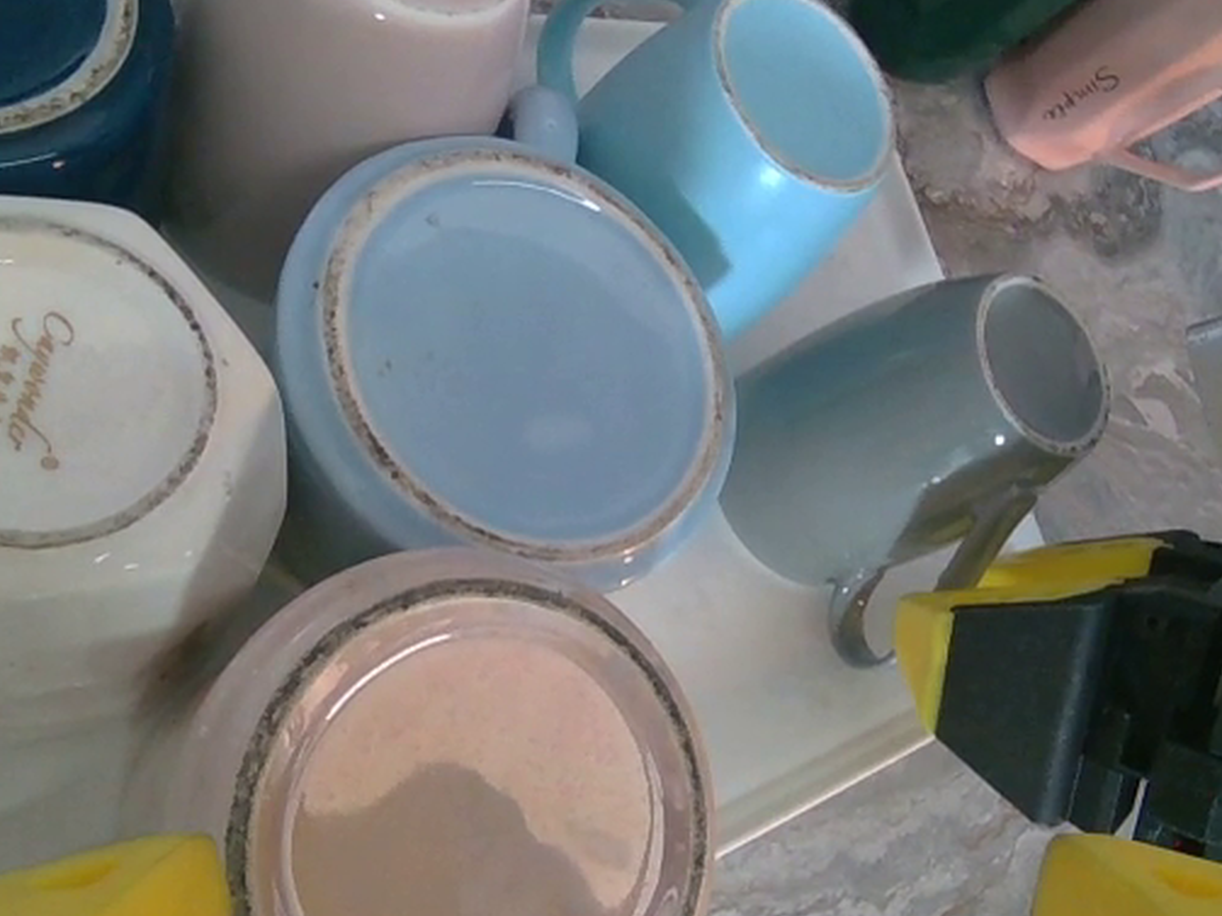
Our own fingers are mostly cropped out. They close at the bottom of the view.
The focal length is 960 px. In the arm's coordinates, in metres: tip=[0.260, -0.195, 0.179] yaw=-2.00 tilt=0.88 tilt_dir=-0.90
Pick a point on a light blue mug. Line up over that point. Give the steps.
Light blue mug: at (742, 127)
Spot straight below the gripper: (467, 875)
Gap right in the image ~ 0.060 m
Gap up in the image ~ 0.158 m
Image right, in the arm's axes = (cos(yaw), sin(yaw)) = (cos(-2.00), sin(-2.00)) = (-0.416, -0.909)
Image up, in the arm's axes = (-sin(yaw), cos(yaw)) = (0.909, -0.416)
Move = gap right * image right + gap up * image up = 0.060 * (-0.416, -0.909) + 0.158 * (0.909, -0.416) = (0.119, -0.120) m
Goal = tip + move = (0.260, -0.195) + (0.119, -0.120) = (0.379, -0.315) m
Length of the move = sqrt(0.119**2 + (-0.120)**2) = 0.169 m
Lined up before the move (within 0.02 m)? 0.169 >= 0.02, so no
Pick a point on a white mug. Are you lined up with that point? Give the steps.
White mug: at (57, 443)
Spot straight below the gripper: (467, 875)
Gap right in the image ~ -0.059 m
Gap up in the image ~ 0.054 m
Image right, in the arm's axes = (cos(yaw), sin(yaw)) = (cos(-2.00), sin(-2.00)) = (-0.416, -0.909)
Image up, in the arm's axes = (-sin(yaw), cos(yaw)) = (0.909, -0.416)
Move = gap right * image right + gap up * image up = -0.059 * (-0.416, -0.909) + 0.054 * (0.909, -0.416) = (0.074, 0.031) m
Goal = tip + move = (0.260, -0.195) + (0.074, 0.031) = (0.334, -0.164) m
Length of the move = sqrt(0.074**2 + 0.031**2) = 0.080 m
Lined up (within 0.02 m)? 0.080 >= 0.02, so no
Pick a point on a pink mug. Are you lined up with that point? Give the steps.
Pink mug: at (1191, 30)
Spot straight below the gripper: (467, 875)
Gap right in the image ~ 0.285 m
Gap up in the image ~ 0.304 m
Image right, in the arm's axes = (cos(yaw), sin(yaw)) = (cos(-2.00), sin(-2.00)) = (-0.416, -0.909)
Image up, in the arm's axes = (-sin(yaw), cos(yaw)) = (0.909, -0.416)
Move = gap right * image right + gap up * image up = 0.285 * (-0.416, -0.909) + 0.304 * (0.909, -0.416) = (0.158, -0.386) m
Goal = tip + move = (0.260, -0.195) + (0.158, -0.386) = (0.418, -0.581) m
Length of the move = sqrt(0.158**2 + (-0.386)**2) = 0.417 m
Lined up (within 0.02 m)? 0.417 >= 0.02, so no
